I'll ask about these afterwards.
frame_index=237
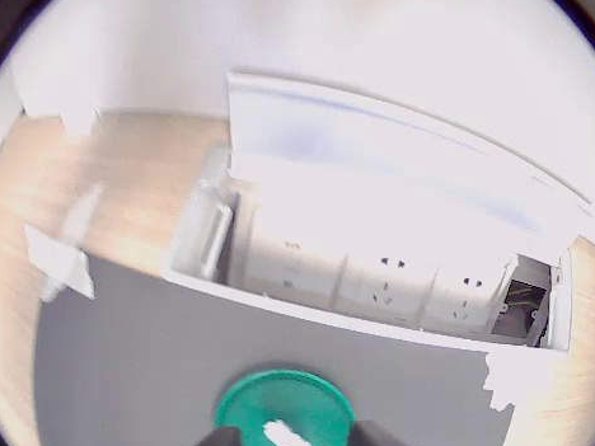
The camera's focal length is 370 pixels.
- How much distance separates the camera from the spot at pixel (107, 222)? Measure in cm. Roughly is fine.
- 24cm
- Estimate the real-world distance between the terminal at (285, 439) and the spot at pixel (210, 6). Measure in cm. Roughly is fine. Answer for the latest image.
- 27cm
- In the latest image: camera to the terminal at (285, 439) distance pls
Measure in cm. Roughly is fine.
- 18cm
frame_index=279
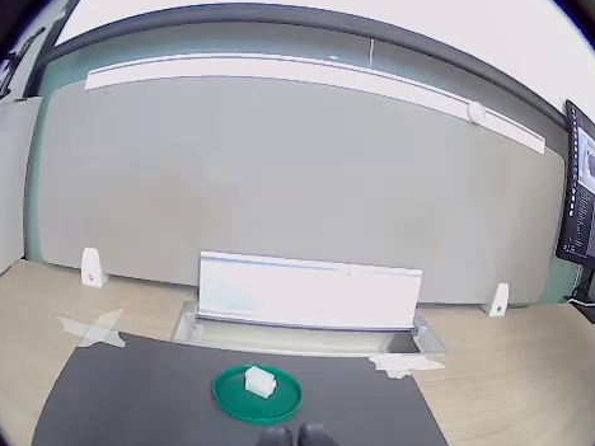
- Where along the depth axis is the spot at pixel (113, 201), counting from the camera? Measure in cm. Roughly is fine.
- 45cm
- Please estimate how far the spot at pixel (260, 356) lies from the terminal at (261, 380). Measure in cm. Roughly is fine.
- 5cm
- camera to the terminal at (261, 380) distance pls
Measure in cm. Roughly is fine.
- 32cm
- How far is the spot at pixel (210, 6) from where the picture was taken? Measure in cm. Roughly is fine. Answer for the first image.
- 16cm
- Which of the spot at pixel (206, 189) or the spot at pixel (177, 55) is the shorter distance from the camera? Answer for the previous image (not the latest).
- the spot at pixel (177, 55)
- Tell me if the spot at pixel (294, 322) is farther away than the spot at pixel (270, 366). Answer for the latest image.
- yes
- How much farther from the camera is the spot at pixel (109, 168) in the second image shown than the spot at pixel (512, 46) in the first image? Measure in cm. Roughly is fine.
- 31cm
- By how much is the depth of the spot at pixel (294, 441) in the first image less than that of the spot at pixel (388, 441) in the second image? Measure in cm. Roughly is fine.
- 8cm
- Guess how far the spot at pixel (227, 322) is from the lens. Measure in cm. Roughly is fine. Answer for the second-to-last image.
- 21cm
